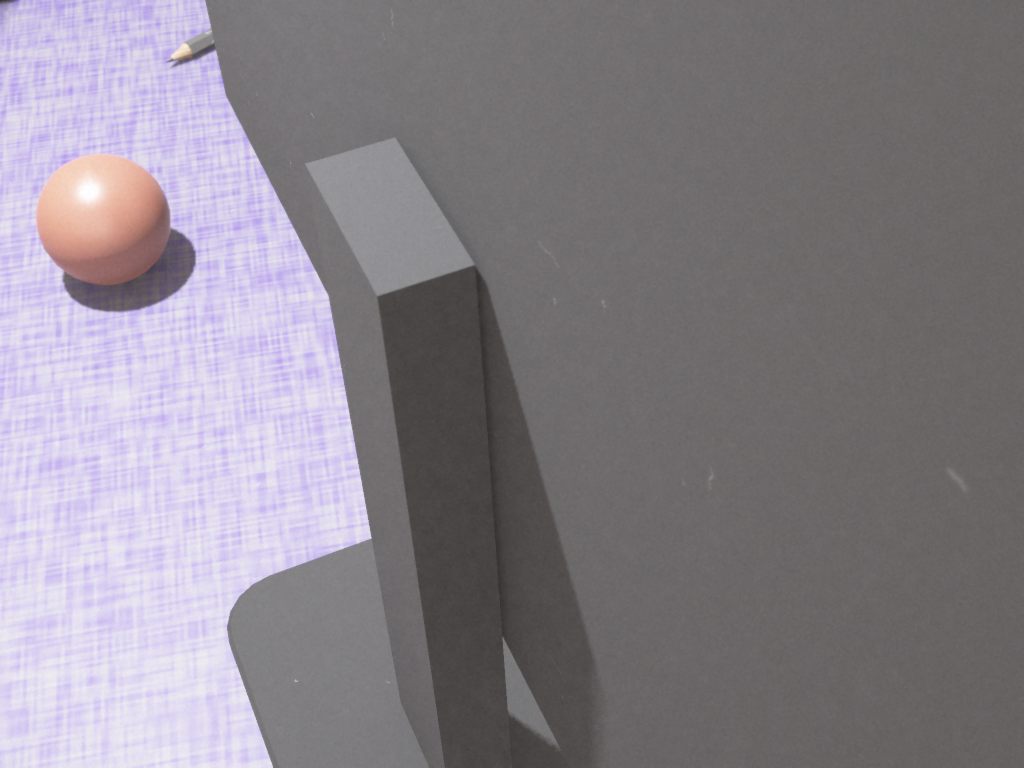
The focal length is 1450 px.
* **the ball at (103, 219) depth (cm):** 71.4
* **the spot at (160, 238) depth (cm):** 73.8
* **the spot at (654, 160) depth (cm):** 23.0
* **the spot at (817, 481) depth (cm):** 21.2
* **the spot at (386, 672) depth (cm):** 58.4
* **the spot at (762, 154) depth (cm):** 19.5
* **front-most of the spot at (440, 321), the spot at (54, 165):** spot at (440, 321)
